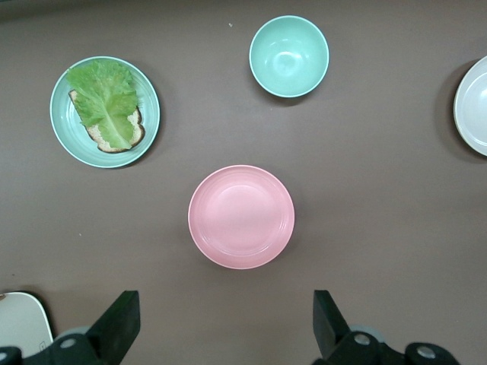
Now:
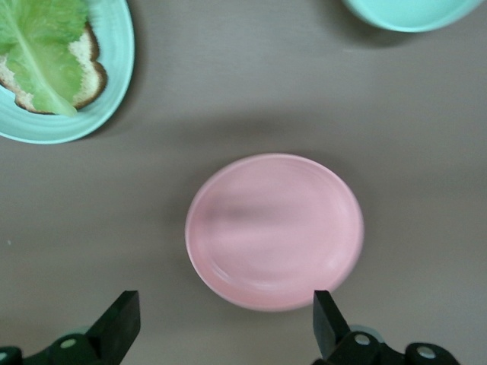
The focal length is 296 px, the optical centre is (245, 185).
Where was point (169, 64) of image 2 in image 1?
[177, 123]
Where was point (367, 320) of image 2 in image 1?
[316, 279]
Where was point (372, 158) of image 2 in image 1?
[296, 165]
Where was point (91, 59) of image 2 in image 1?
[138, 123]
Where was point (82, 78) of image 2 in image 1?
[133, 132]
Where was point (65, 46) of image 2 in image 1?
[125, 117]
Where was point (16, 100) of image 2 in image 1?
[98, 146]
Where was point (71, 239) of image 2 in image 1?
[118, 230]
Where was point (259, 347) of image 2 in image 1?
[243, 307]
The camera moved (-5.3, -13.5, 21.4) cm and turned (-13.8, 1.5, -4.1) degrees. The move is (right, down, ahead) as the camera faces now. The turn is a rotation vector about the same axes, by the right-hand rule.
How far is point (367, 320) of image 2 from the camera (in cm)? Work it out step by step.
In image 1: (316, 279)
Lens distortion: small
Without the rotation = (316, 279) rotated by (13.8, -1.5, 4.1) degrees = (301, 209)
Disparity in y = 209 − 320 = -111 px
Pixels from centre = 209 − 185 = 24 px
Depth = (focal length × move down − pixels from centre × move ahead) / disparity = (296 × (-13.5) − 24 × 21.4) / (-111) = (-3996 − 513.6) / (-111) = -4509.6 / (-111) = 40.6 cm
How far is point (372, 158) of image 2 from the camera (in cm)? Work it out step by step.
In image 1: (296, 165)
Lens distortion: small
Without the rotation = (296, 165) rotated by (13.8, -1.5, 4.1) degrees = (294, 95)
Disparity in x = 294 − 372 = -78 px
Pixels from centre = 294 − 245 = 49 px
Depth = (focal length × move right − pixels from centre × move ahead) / disparity = (296 × (-5.3) − 49 × 21.4) / (-78) = (-1568.8 − 1048.6) / (-78) = -2617.4 / (-78) = 33.6 cm
